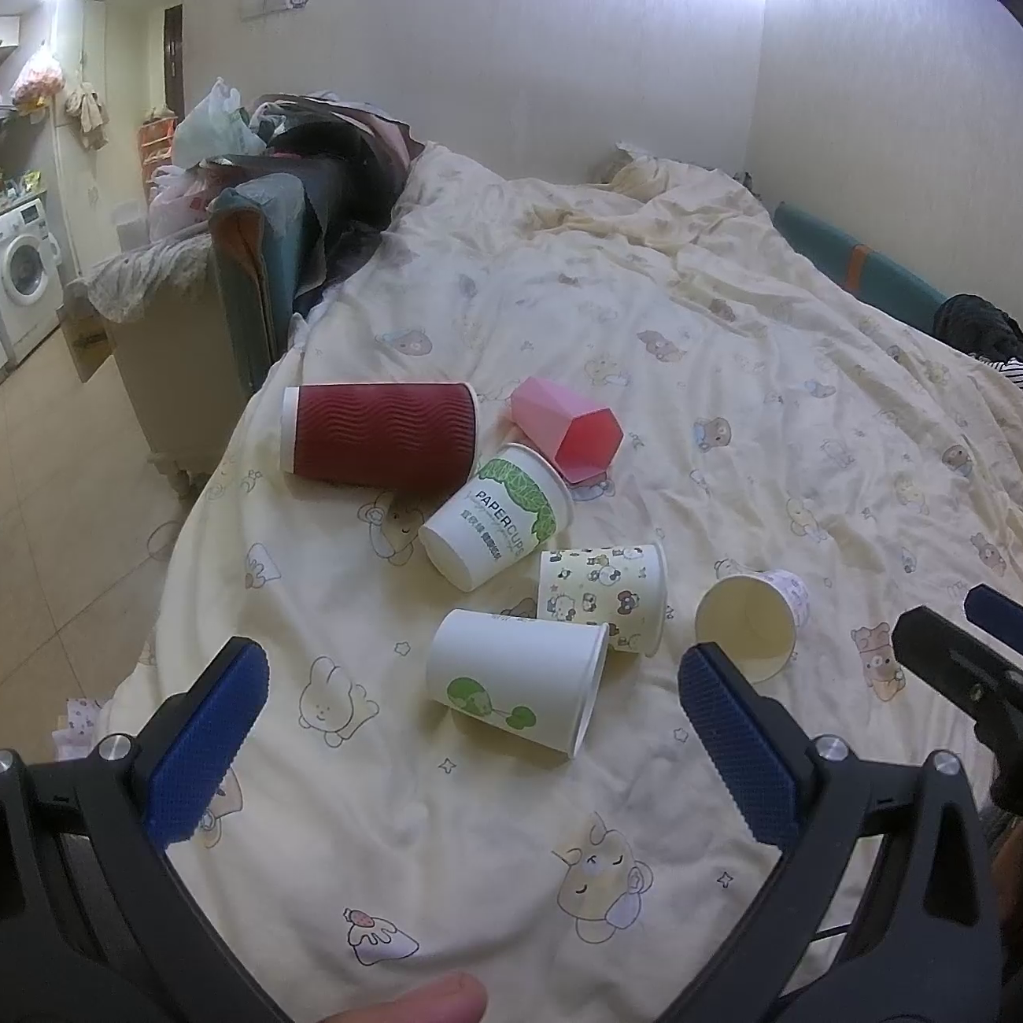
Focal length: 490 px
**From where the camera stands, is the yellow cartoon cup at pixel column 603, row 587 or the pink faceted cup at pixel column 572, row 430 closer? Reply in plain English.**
Between the yellow cartoon cup at pixel column 603, row 587 and the pink faceted cup at pixel column 572, row 430, the lens is nearest to the yellow cartoon cup.

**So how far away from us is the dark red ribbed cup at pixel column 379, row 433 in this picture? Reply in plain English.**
Seen from the camera, the dark red ribbed cup at pixel column 379, row 433 lies at a depth of 12 in.

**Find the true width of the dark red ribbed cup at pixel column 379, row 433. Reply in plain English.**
The width across the dark red ribbed cup at pixel column 379, row 433 works out to 3 in.

